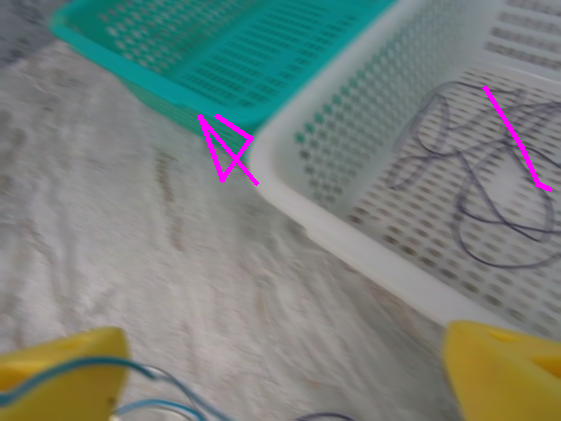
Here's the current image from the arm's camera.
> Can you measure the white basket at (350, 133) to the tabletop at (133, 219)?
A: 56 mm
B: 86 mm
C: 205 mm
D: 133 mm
C
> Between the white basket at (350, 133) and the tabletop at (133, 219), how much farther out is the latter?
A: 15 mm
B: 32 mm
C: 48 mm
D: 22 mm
C
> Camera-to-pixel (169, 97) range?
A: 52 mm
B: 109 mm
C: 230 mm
C
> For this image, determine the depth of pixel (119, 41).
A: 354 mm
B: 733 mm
A
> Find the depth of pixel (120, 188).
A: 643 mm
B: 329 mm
B
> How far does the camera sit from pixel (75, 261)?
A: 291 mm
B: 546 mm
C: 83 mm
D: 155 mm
A
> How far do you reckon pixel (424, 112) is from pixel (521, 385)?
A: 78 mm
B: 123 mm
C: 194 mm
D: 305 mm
D
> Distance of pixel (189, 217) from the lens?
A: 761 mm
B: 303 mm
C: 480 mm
B
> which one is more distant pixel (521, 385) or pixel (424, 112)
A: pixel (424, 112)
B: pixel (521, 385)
A
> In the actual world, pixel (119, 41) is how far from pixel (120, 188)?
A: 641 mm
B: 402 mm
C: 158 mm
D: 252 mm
C
